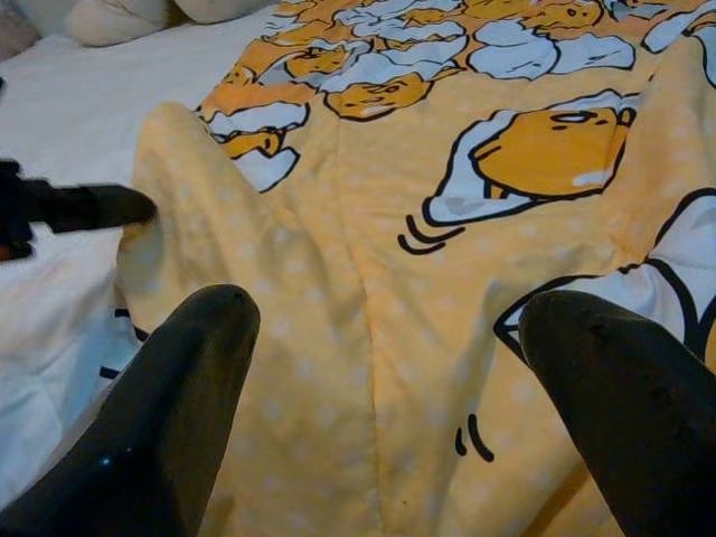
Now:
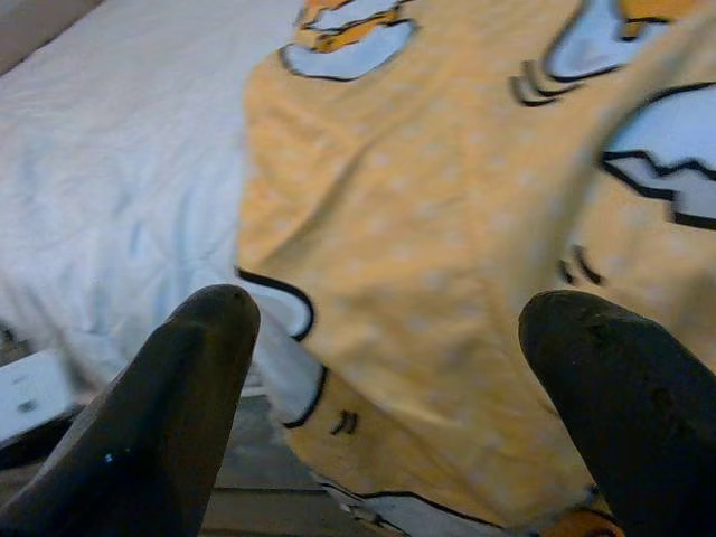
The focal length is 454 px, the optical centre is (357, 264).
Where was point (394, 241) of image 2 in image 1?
hidden
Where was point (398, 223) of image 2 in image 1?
hidden
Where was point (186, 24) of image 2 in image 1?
[91, 94]
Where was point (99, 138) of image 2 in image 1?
out of view
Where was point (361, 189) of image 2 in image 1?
hidden
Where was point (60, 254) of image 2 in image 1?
out of view
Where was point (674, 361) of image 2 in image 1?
on the gripper
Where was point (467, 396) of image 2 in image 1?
out of view
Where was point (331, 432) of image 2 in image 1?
out of view
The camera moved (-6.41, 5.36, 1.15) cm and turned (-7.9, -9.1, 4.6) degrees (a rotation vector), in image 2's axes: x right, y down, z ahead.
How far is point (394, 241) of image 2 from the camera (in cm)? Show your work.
Same point in image 1: hidden, so can't triangulate
Estimated depth ≈ 27.5 cm
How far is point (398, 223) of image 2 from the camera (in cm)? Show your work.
Same point in image 1: hidden, so can't triangulate
Estimated depth ≈ 27.7 cm
